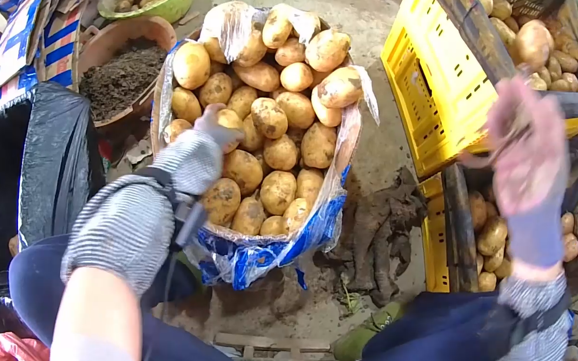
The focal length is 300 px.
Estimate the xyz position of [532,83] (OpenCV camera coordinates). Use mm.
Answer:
(531, -207, 450)

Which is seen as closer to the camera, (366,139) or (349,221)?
(349,221)

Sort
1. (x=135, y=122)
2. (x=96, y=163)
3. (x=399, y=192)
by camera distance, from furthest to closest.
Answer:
(x=135, y=122)
(x=399, y=192)
(x=96, y=163)

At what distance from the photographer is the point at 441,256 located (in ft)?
2.12

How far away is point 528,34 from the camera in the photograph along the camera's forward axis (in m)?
0.35

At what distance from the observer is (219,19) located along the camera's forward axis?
50.6 cm

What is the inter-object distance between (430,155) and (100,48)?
1.07 m

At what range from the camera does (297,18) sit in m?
0.52

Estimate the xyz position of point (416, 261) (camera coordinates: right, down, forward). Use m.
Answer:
(0.335, 0.214, 0.702)

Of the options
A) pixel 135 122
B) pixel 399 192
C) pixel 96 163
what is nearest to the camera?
pixel 96 163

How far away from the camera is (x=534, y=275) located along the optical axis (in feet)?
0.68

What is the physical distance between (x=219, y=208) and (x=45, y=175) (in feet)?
1.21

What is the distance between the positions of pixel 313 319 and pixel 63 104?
2.567 feet

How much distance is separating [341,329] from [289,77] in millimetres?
607

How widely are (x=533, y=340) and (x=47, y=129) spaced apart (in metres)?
0.85

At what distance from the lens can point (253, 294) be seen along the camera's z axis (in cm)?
69.2

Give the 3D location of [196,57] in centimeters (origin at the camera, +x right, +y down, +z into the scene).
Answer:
(-17.8, -23.6, 51.1)

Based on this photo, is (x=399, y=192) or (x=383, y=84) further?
(x=383, y=84)

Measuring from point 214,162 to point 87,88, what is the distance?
684 mm

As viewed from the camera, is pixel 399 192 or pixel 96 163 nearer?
pixel 96 163

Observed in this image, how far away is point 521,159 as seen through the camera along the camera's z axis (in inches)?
9.25

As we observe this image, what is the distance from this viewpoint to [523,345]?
20.5cm

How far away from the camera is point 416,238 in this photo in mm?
717
